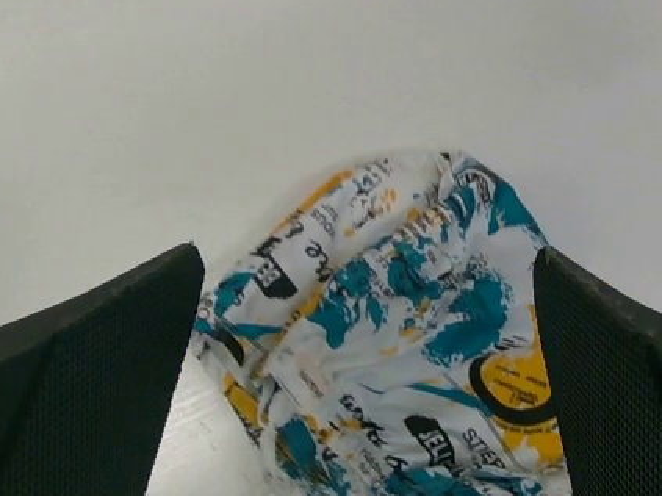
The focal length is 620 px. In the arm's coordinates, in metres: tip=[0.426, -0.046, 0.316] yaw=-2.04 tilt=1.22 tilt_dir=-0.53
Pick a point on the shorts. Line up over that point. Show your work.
Shorts: pixel (404, 387)
Where the gripper would land: (305, 345)
Error right in the picture ≈ 0.067 m
Error up in the picture ≈ -0.023 m
Picture right, in the arm's axes = (cos(yaw), sin(yaw)) = (cos(-2.04), sin(-2.04)) = (-0.452, -0.892)
Picture up, in the arm's axes = (-sin(yaw), cos(yaw)) = (0.892, -0.452)
Move = error right · picture right + error up · picture up = 0.067 · (-0.452, -0.892) + (-0.023) · (0.892, -0.452) = (-0.051, -0.049) m
Target = tip + move = (0.426, -0.046) + (-0.051, -0.049) = (0.375, -0.095) m
Distance to move = √((-0.051)² + (-0.049)²) = 0.071 m
Lined up to begin with (within 0.02 m)? 0.071 ≥ 0.02, so no
